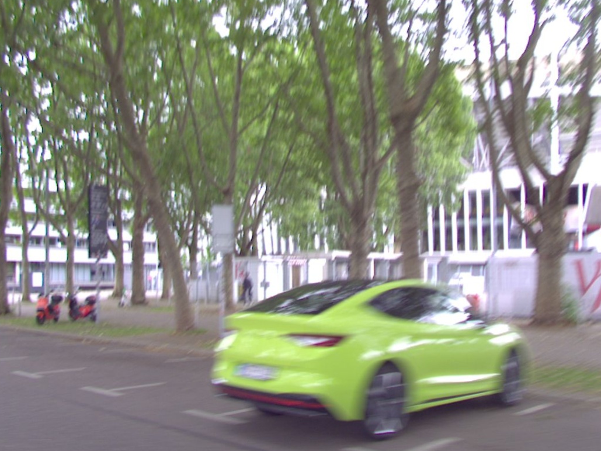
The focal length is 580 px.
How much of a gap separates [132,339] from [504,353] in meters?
12.7

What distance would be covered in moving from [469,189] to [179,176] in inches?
1981

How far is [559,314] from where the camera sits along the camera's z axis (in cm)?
1661

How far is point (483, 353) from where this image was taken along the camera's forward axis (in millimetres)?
6838

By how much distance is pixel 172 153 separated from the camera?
26101mm

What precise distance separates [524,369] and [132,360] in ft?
27.9

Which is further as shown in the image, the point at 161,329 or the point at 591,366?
the point at 161,329

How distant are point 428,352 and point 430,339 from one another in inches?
5.8

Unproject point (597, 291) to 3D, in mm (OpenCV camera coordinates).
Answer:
(10960, 2378, 21255)

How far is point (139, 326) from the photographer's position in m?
21.8

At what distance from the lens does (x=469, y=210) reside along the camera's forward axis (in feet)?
247

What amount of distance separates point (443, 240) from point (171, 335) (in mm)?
60956

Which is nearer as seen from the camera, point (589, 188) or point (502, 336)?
point (502, 336)

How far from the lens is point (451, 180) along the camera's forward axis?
59.9 meters

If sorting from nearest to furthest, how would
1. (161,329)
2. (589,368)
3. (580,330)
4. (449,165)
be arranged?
(589,368) → (580,330) → (161,329) → (449,165)

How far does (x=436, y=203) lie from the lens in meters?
61.5

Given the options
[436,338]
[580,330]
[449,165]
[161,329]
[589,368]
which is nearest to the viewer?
[436,338]

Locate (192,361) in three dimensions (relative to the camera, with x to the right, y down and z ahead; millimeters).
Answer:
(-2369, 2888, 12600)

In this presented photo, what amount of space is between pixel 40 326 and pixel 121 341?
648 centimetres

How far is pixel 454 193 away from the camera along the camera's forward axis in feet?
195

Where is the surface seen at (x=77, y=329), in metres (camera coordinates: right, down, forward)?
(-7.96, 3.63, 20.73)

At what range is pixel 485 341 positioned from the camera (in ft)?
22.7

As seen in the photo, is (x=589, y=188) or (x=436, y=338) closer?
(x=436, y=338)
